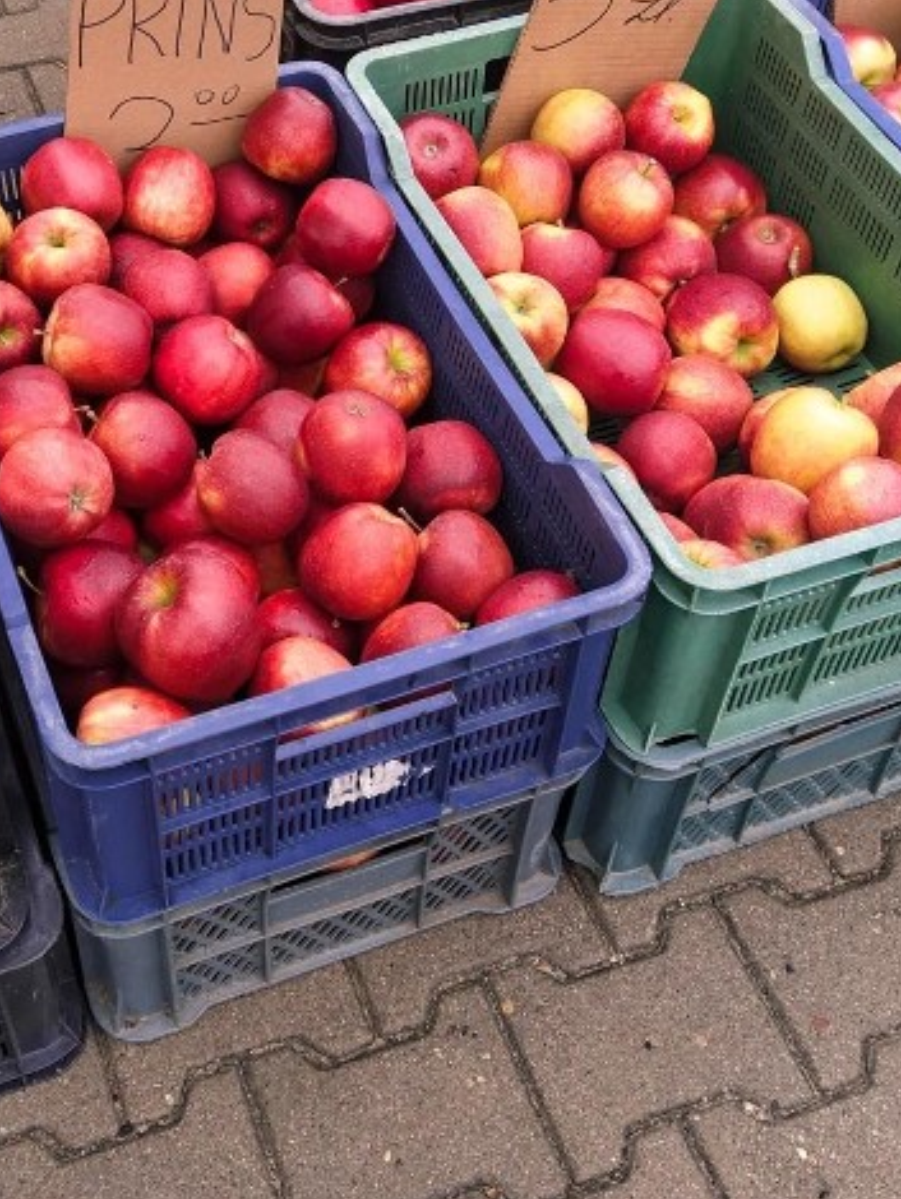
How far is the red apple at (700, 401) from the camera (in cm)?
221.3
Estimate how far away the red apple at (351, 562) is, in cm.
186.6
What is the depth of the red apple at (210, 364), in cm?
207.2
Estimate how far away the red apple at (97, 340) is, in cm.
203.7
